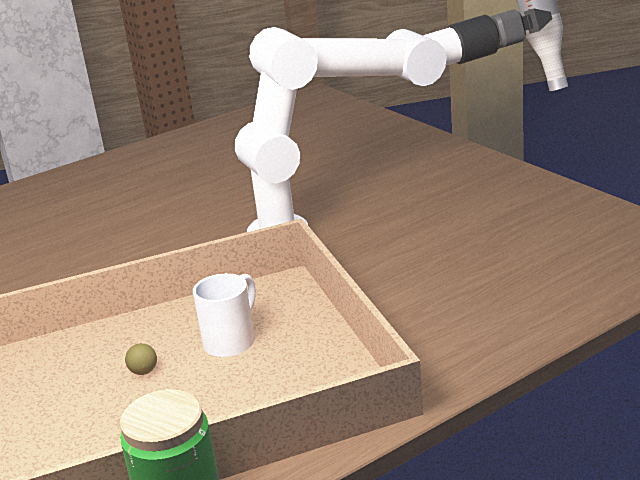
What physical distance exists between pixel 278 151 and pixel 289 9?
1.92 metres

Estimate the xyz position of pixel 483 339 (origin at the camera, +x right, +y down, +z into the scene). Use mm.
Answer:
(206, 125, 1222)

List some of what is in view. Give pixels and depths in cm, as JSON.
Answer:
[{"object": "bottle", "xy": [547, 41], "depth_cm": 153.6}, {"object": "mug", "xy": [225, 315], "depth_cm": 121.2}]

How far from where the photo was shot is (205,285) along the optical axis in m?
1.26

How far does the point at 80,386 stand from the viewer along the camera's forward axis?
1.21 m

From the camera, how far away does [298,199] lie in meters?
1.64

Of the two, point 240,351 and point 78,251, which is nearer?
point 240,351

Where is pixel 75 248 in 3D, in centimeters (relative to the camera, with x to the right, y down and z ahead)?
(-39.4, 1.4, 156.0)

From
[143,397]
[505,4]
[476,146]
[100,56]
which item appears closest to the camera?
[143,397]

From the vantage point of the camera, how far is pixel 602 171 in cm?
340.6

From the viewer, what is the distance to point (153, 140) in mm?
1950

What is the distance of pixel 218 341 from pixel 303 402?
22.8cm

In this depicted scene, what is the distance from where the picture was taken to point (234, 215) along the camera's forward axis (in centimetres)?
160.8

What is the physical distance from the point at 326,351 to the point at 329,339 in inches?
1.06

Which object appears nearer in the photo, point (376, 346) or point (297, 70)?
point (376, 346)

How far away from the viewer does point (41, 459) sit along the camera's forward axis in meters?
1.10

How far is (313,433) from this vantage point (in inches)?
41.68

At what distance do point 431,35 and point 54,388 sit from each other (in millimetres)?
763
